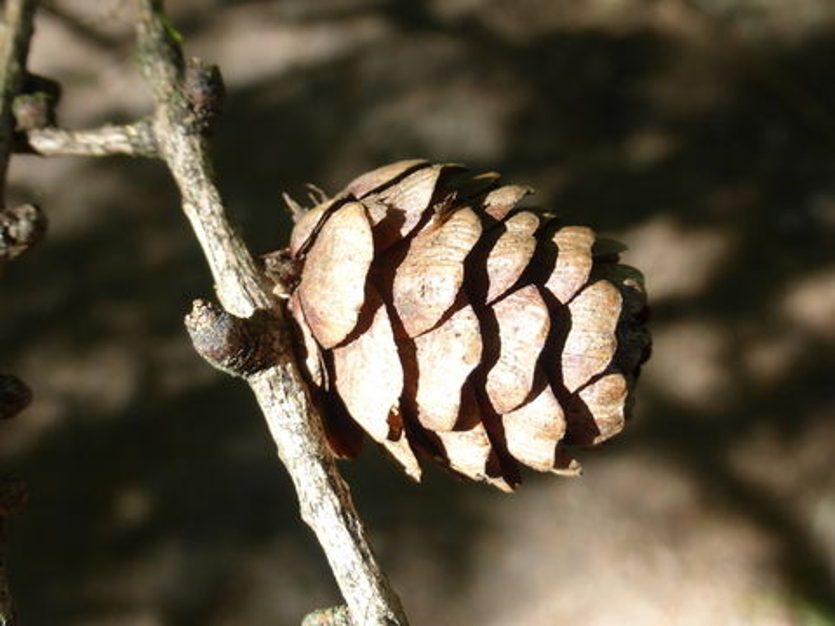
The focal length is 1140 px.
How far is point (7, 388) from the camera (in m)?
0.081
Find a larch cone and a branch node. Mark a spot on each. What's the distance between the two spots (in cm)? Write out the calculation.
Larch cone: at (463, 324), depth ≈ 7.9 cm
Branch node: at (232, 339), depth ≈ 7.4 cm
Gap in the image plane ≈ 1.5 cm
Depth gap = 7.9 - 7.4 = 0.5 cm
Total distance = √(gap in the image plane² + depth gap²) = √(1.5² + 0.5²) = 1.6 cm
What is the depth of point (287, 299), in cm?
8.3
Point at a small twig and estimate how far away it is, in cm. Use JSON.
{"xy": [94, 141], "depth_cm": 9.0}
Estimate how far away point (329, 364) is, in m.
0.081
